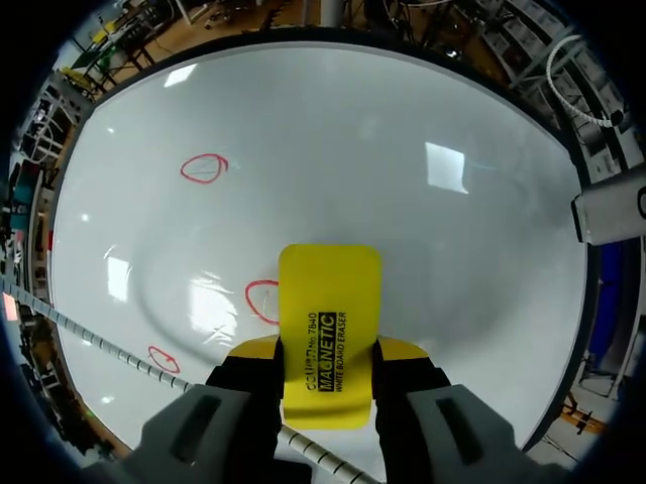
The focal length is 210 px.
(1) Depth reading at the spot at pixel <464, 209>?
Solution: 12.9 cm.
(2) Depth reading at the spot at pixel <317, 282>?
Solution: 9.3 cm.
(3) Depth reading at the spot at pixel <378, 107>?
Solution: 13.3 cm.
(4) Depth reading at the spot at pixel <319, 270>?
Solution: 9.4 cm.
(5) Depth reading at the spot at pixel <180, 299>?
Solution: 12.0 cm.
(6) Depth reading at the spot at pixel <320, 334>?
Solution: 9.0 cm.
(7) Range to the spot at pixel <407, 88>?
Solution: 13.6 cm.
